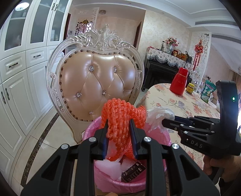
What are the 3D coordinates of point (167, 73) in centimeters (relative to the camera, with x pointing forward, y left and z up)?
(223.7, -130.6, 70.7)

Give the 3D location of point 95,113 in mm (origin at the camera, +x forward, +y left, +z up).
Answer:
(477, 131, -77)

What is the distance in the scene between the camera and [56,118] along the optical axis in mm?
1132

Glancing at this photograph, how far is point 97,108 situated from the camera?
463 millimetres

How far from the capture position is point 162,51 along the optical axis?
87.04 inches

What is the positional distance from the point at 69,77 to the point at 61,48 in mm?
135

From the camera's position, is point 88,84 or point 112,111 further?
point 88,84

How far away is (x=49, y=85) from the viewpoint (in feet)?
0.959

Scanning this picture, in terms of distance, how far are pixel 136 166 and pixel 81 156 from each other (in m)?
0.296

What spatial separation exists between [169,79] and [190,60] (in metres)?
1.046

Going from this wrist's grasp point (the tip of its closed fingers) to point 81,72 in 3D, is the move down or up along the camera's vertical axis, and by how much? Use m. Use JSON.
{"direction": "up", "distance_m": 0.150}

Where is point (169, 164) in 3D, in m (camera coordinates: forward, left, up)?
(0.057, -0.042, -0.055)

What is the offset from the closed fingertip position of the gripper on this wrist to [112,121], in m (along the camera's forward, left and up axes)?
(-0.021, 0.009, 0.008)

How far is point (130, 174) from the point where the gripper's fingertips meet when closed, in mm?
252

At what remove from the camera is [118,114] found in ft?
0.397

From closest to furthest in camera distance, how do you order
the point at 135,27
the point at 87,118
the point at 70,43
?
the point at 70,43
the point at 87,118
the point at 135,27

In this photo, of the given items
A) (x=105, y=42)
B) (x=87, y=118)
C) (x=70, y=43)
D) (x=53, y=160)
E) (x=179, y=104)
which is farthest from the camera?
(x=179, y=104)

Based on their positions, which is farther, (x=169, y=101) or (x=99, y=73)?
(x=169, y=101)

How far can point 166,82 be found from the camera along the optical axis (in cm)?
240.8

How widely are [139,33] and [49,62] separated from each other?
3.476 metres

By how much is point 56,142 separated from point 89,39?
112.7 cm

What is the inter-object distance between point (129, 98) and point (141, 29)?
8.475 ft

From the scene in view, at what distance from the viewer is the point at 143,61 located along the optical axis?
253.7 centimetres

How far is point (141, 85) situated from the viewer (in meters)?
0.585

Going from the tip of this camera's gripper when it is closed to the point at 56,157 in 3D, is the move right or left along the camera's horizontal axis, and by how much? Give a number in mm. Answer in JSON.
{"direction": "left", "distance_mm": 51}

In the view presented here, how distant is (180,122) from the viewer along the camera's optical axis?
14.2 cm

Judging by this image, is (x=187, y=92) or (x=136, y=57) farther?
(x=187, y=92)
